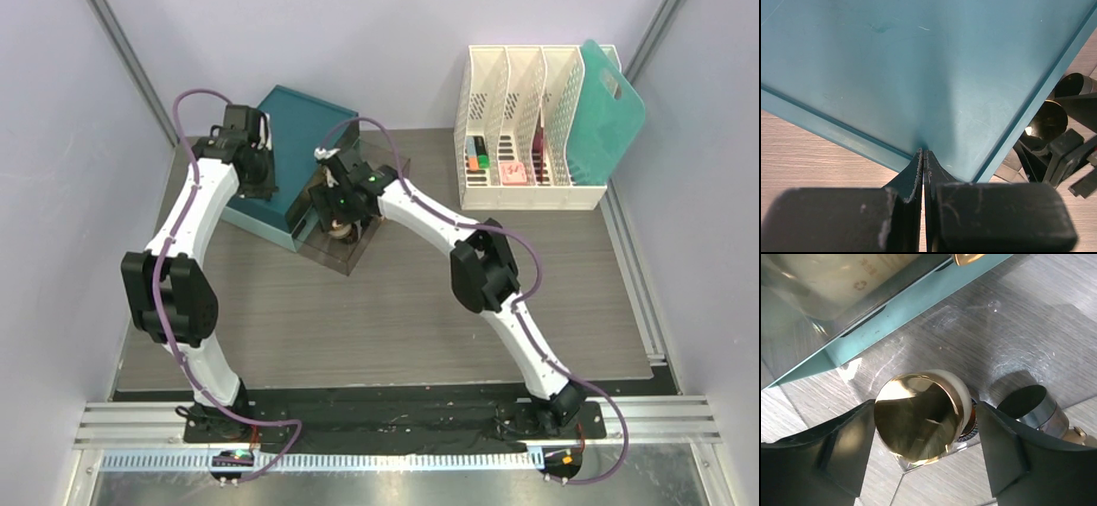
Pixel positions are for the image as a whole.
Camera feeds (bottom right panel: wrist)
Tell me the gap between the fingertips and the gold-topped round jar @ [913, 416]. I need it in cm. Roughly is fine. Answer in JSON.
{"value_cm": 3}
